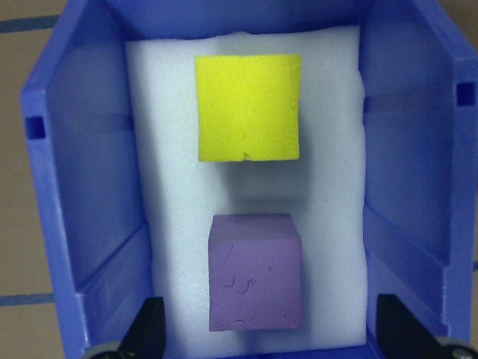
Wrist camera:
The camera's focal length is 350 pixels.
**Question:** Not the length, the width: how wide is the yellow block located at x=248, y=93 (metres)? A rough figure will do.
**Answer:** Just about 0.06 m.

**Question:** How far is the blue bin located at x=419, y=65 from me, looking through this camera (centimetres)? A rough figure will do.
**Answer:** That's 18 cm.

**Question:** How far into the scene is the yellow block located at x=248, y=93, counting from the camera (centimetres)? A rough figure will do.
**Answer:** It's 19 cm away.

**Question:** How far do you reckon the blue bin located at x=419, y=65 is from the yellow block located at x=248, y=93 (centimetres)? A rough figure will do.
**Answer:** It's about 9 cm.

